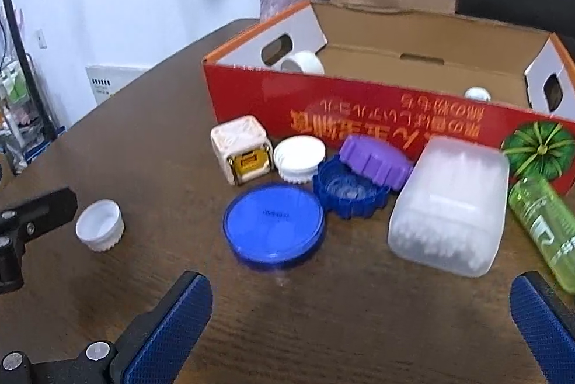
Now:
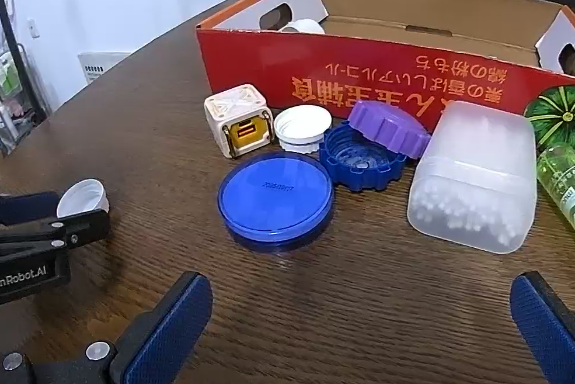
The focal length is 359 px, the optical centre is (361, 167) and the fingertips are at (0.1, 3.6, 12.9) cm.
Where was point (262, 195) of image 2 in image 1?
[262, 221]
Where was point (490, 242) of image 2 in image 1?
[460, 267]
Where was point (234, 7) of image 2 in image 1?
[237, 39]
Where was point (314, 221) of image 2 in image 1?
[307, 245]
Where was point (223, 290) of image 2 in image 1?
[228, 303]
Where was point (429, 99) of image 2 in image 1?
[414, 133]
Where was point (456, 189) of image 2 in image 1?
[430, 221]
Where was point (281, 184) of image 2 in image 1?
[279, 211]
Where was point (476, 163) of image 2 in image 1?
[450, 197]
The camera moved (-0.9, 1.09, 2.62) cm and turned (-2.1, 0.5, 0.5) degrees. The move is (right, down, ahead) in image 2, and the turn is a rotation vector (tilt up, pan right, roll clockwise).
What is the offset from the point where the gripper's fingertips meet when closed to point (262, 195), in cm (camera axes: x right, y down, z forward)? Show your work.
In image 1: (262, 221)
Lens distortion: small
With the camera's turn undone = (262, 221) rotated by (2.1, -0.5, -0.5) degrees = (260, 209)
Shift in y = 209 - 195 = 14 px
Pixels from centre = 209 - 167 = 42 px
Depth = (focal length * move down - pixels from centre * move ahead) / shift = (359 * 1.09 - 42 * 2.62) / 14 = (391.31 - 110.04) / 14 = 281.27 / 14 = 20.1 cm
Right of the camera: about -5.7 cm
Down from the camera: about 1.6 cm
From the fingertips = (right, down, depth) - fingertips = (-5.7, 1.6, 20.1) - (0.1, 3.6, 12.9) = (-5.8, -2.0, 7.2) cm
Between the fingers? no
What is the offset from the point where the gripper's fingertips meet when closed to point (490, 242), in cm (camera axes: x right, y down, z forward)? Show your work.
In image 1: (460, 267)
Lens distortion: small
With the camera's turn undone = (460, 267) rotated by (2.1, -0.5, -0.5) degrees = (457, 252)
Shift in x = 457 - 490 = -33 px
Pixels from centre = 457 - 361 = 96 px
Depth = (focal length * move right - pixels from centre * move ahead) / shift = (359 * (-0.9) - 96 * 2.62) / (-33) = (-323.1 - 251.52) / (-33) = -574.62 / (-33) = 17.4 cm
Right of the camera: about 6.6 cm
Down from the camera: about 3.9 cm
From the fingertips = (right, down, depth) - fingertips = (6.6, 3.9, 17.4) - (0.1, 3.6, 12.9) = (6.5, 0.3, 4.5) cm
Between the fingers? no
